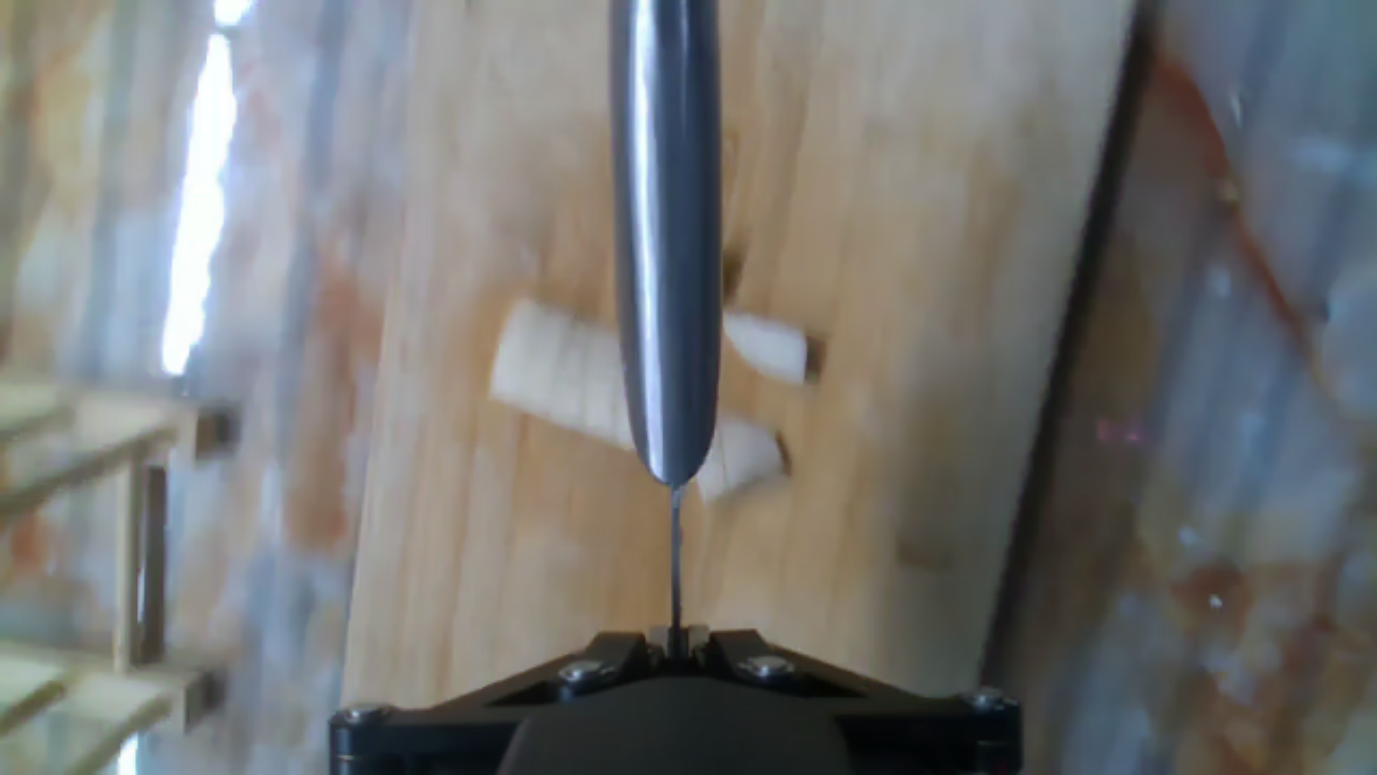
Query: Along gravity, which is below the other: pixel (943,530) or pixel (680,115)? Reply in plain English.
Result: Pixel (943,530) is lower.
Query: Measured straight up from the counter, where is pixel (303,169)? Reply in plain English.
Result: Its height is 0.000 meters.
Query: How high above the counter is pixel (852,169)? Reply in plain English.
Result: It's 0.017 meters up.
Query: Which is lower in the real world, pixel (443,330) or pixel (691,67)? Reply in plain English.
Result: It's pixel (443,330).
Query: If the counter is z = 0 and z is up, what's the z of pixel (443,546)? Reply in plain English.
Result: Its height is 0.016 meters.
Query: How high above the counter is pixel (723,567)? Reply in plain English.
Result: Its height is 0.017 meters.
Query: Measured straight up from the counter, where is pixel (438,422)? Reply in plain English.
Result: Its height is 0.016 meters.
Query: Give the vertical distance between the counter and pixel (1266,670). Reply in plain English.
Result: Its height is 0.000 meters.
